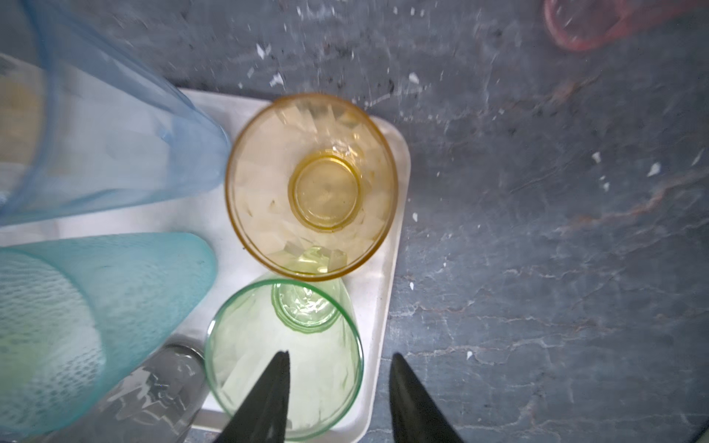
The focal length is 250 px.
Relative to the gripper's current aim, how far over and up or down is the pale blue tumbler @ (97, 297)? Reply in plain English.
Needs 10.8 cm to the left and 1.2 cm up to point at the pale blue tumbler @ (97, 297).

What's the remaining forward stroke to the pale blue tumbler @ (97, 297)? Answer in a sentence.
It's 2.0 cm.

Please report the left/right offset of the tray @ (195, 214) from the gripper. Tell me briefly.
Something like 12.7 cm to the left.

At what distance from the camera does the tray @ (195, 214) appear? Tell me briefly.
About 21.4 cm from the camera.

